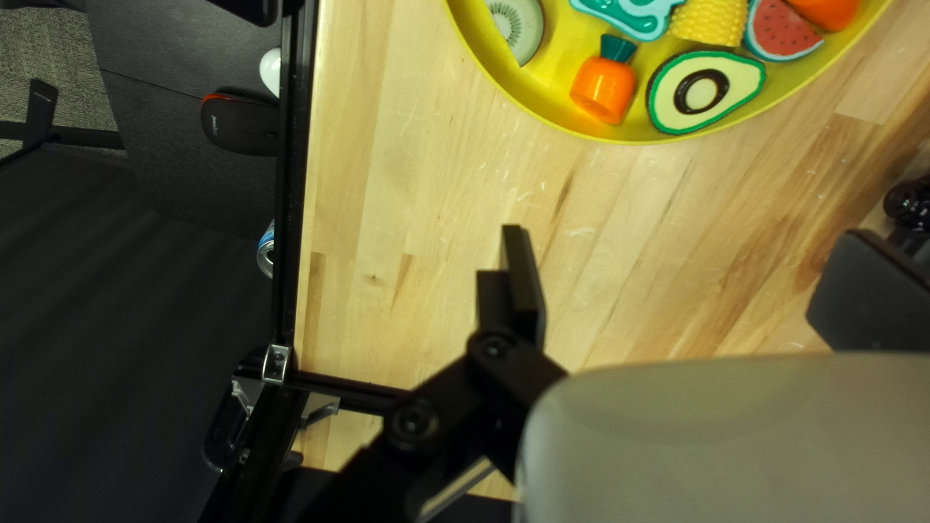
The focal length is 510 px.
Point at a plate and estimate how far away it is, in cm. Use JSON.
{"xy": [572, 126], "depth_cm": 31.3}
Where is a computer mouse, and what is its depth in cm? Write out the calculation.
Location: (240, 123)
Endpoints: (235, 152), (244, 98)
Size in pixels = √((244 − 235)² + (152 − 98)²) = 55 px
Physical size ≈ 6.3 cm
Distance = focal length × physical size / size in pixels = 510 × 6.3 / 55 = 58.4 cm
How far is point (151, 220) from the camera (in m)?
1.14
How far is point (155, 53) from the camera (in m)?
0.55
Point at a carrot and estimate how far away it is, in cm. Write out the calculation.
Location: (605, 90)
Endpoints: (581, 66), (634, 89)
Size in pixels = √((634 − 581)² + (89 − 66)²) = 58 px
Physical size ≈ 3.3 cm
Distance = focal length × physical size / size in pixels = 510 × 3.3 / 58 = 29.0 cm
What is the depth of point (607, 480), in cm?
6.4
